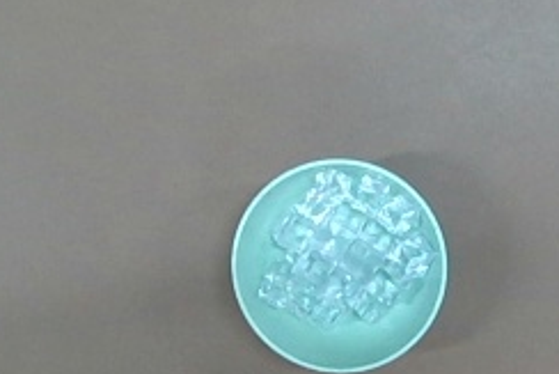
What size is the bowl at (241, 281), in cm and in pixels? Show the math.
Physical size: about 13.7 cm
Edge pixels: (230, 266), (447, 266)
Size in pixels = 447 - 230 = 217 px
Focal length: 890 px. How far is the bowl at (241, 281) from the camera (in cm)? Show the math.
Depth = focal length * physical size / size in pixels = 890 * 13.7 / 217 = 56.2 cm
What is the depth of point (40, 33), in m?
0.58
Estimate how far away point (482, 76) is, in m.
0.58
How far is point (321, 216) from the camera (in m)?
0.57
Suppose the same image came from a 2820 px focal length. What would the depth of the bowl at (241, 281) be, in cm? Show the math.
Depth = focal length * physical size / size in pixels = 2820 * 13.7 / 217 = 178.0 cm
